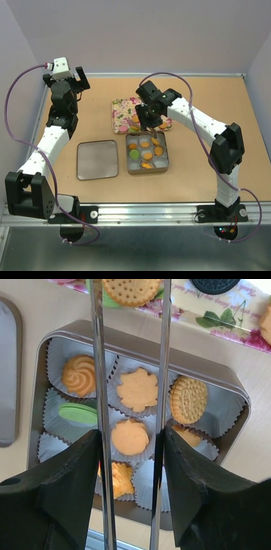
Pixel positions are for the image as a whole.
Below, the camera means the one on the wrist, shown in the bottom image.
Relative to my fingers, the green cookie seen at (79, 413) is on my left.
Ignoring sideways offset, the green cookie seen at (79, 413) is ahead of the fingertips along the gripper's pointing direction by 7.5 centimeters.
